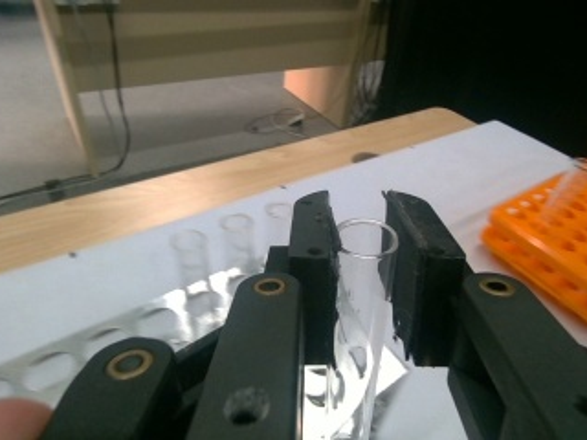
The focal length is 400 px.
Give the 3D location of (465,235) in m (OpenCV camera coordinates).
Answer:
(0.168, 0.015, 0.380)

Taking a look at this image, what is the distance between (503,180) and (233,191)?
0.320m

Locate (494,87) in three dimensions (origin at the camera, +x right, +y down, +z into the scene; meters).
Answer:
(0.642, -0.425, 1.229)

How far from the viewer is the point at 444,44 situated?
133.0cm

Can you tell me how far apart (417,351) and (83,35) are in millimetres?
1484

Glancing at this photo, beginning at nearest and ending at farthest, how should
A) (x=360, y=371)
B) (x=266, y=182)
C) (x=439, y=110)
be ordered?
1. (x=360, y=371)
2. (x=266, y=182)
3. (x=439, y=110)

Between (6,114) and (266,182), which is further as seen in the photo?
(6,114)

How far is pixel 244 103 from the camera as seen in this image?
2.176 m

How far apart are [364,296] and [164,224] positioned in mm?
301

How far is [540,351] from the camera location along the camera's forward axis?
0.056m

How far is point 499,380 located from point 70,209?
42.1cm

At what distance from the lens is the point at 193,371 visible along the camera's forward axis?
0.071 metres

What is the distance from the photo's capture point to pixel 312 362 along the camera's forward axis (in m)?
0.087

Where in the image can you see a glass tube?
(358,303)

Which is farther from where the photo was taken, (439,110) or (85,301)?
(439,110)

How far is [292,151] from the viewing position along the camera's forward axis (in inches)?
20.44

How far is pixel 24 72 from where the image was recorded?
227.9 cm

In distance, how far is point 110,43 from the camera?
130.4 centimetres
